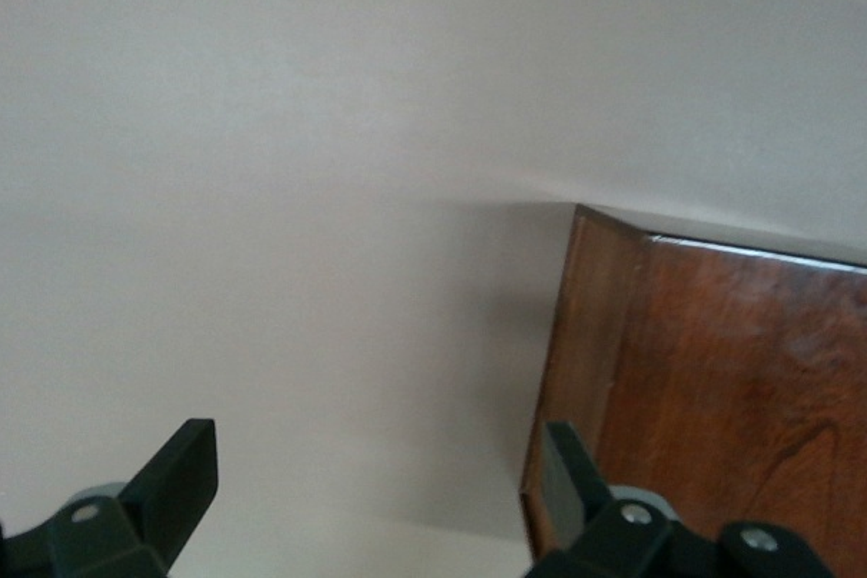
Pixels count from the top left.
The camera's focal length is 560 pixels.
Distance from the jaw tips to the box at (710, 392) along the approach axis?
To be level with the box at (710, 392), the gripper must still advance 22.7 cm.
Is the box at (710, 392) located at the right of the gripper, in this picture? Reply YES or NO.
YES
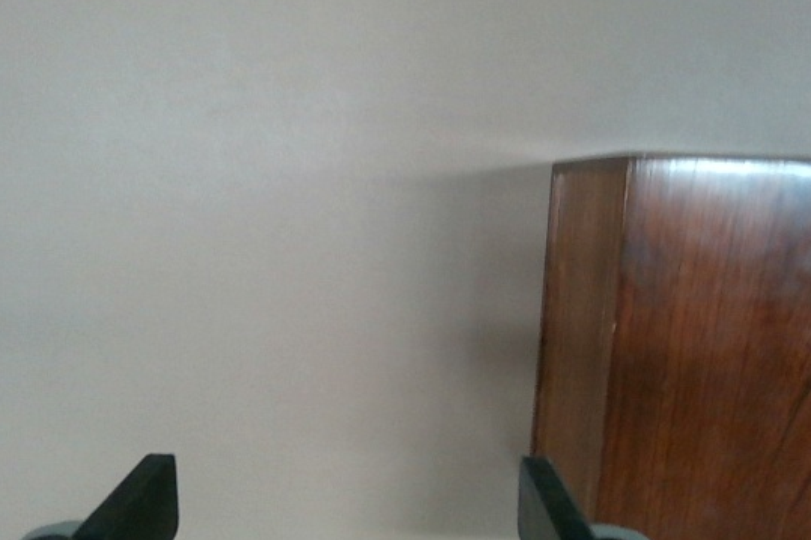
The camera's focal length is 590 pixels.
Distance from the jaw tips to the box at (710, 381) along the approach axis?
To be level with the box at (710, 381), the gripper must still advance 22.0 cm.
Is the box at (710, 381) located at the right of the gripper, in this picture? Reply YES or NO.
YES
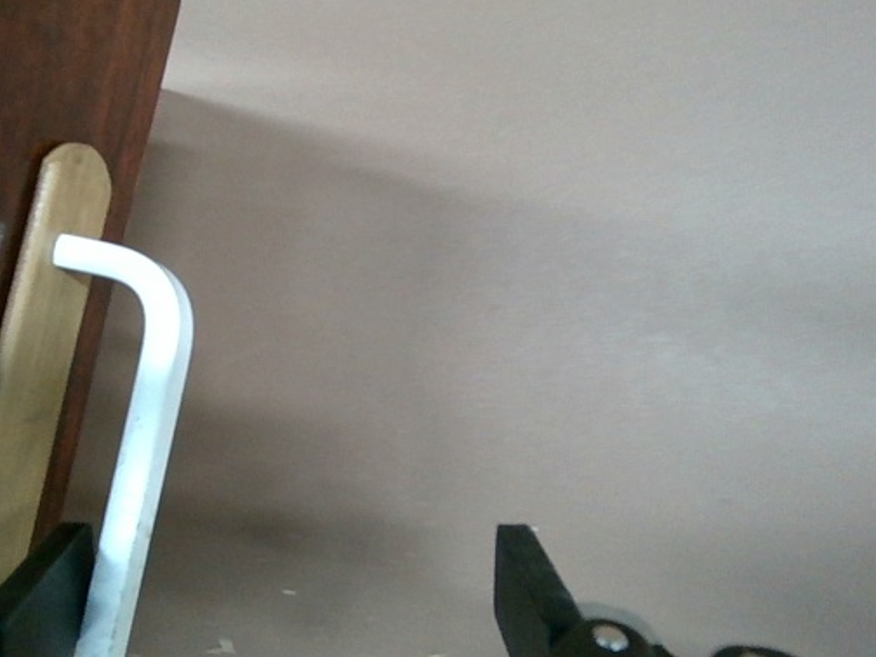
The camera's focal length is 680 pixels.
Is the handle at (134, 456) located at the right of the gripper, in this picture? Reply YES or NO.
NO
